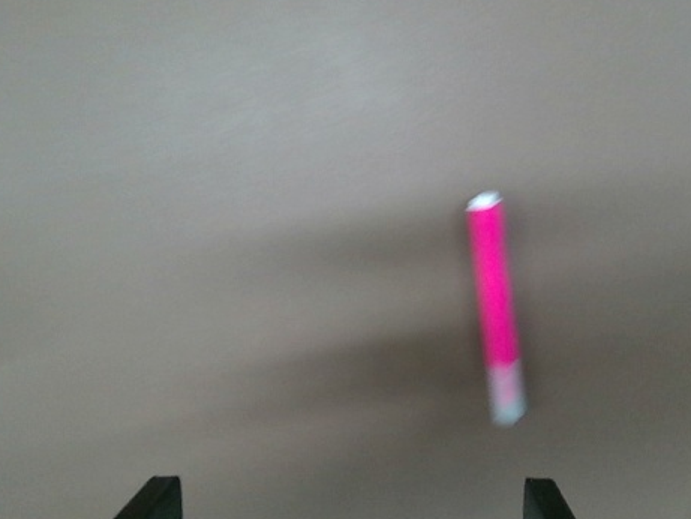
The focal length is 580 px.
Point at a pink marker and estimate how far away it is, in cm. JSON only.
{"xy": [484, 212], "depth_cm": 31.3}
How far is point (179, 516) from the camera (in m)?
0.150
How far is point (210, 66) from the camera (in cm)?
30.0
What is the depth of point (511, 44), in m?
0.302
